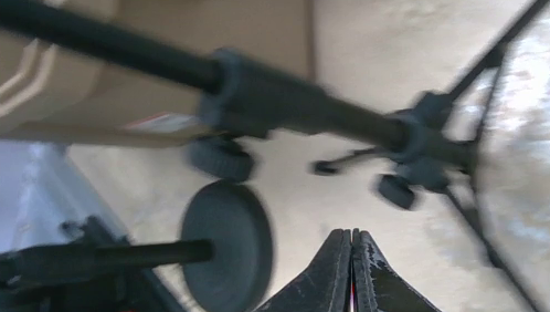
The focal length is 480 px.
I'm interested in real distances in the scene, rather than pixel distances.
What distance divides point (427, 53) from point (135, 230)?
361mm

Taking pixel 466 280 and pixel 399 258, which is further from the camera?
pixel 399 258

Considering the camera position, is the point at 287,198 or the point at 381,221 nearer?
the point at 381,221

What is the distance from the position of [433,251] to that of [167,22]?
0.603ft

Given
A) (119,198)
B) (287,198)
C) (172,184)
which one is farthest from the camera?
(119,198)

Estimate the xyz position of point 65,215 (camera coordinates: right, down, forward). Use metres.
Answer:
(-0.255, 0.075, 0.639)

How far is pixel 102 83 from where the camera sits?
0.820 ft

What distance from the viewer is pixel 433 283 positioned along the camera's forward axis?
0.26 meters

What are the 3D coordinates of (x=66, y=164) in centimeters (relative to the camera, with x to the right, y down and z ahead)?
(-25.8, 1.2, 65.3)

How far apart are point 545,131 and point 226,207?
239 mm

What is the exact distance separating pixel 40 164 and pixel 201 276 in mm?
420

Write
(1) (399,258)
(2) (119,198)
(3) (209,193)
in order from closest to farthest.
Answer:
1. (1) (399,258)
2. (3) (209,193)
3. (2) (119,198)

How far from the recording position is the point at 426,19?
275mm

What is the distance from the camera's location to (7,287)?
0.41m

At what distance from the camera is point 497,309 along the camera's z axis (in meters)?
0.23

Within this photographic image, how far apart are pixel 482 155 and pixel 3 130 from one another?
260 millimetres

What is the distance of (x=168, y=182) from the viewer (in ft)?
1.55

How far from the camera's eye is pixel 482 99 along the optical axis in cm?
24.3

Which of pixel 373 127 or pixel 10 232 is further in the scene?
pixel 10 232

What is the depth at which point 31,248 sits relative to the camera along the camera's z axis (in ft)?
1.00

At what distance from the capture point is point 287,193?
350mm

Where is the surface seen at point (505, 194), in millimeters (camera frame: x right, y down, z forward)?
(117, 19, 229)

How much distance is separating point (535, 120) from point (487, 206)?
0.05 metres
